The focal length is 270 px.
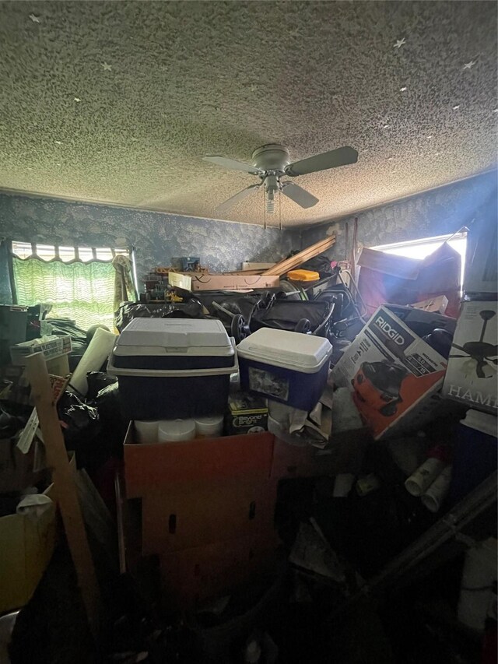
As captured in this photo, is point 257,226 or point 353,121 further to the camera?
point 257,226

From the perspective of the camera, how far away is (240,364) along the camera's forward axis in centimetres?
101

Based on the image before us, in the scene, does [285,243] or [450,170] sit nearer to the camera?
[450,170]

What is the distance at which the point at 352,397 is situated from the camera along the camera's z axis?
3.60 ft

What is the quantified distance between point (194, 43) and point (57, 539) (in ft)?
6.34

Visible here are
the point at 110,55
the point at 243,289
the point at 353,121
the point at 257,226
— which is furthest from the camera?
the point at 257,226

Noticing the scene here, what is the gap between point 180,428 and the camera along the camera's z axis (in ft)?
2.95

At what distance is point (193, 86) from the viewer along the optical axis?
1023mm

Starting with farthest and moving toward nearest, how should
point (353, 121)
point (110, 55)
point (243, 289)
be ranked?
point (243, 289) > point (353, 121) > point (110, 55)

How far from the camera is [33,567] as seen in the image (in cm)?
99

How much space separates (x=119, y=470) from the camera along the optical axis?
4.33 ft

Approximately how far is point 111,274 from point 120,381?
2340 millimetres

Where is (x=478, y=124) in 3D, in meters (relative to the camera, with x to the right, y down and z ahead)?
(1.14, -1.03, 1.32)

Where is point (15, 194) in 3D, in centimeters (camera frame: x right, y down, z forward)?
(-204, -119, 232)

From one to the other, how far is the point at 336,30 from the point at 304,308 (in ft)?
4.60

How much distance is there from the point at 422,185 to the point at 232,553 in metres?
2.86

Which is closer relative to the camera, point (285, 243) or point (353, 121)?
point (353, 121)

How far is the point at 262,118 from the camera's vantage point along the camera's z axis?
124 centimetres

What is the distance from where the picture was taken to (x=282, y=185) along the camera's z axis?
1.66m

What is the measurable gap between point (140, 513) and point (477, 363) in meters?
1.32

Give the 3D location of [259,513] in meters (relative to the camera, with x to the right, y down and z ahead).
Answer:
(0.04, 0.71, 1.04)

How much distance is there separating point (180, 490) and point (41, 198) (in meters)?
2.85

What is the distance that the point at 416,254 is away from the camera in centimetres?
263
